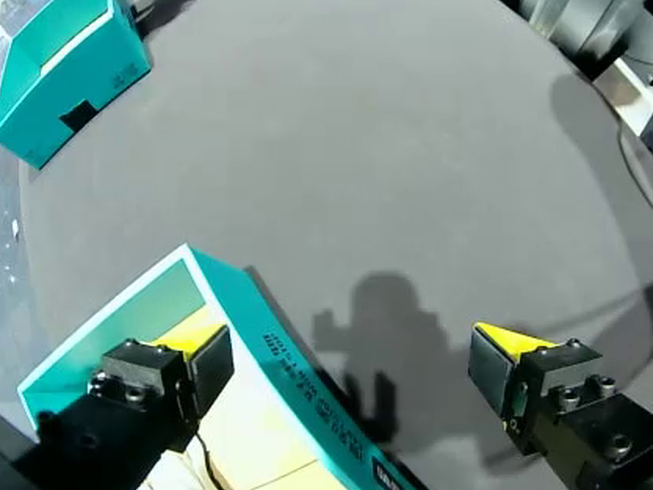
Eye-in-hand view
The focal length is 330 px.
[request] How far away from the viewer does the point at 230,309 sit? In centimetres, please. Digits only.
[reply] 24.0
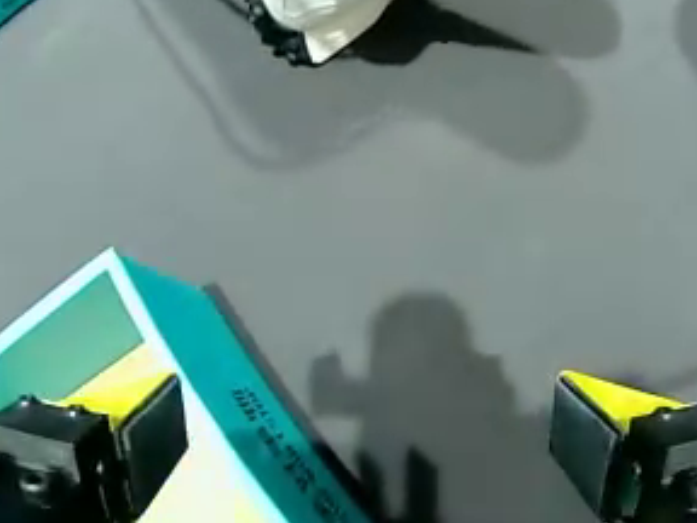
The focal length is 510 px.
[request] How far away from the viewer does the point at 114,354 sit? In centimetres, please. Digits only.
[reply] 33.4
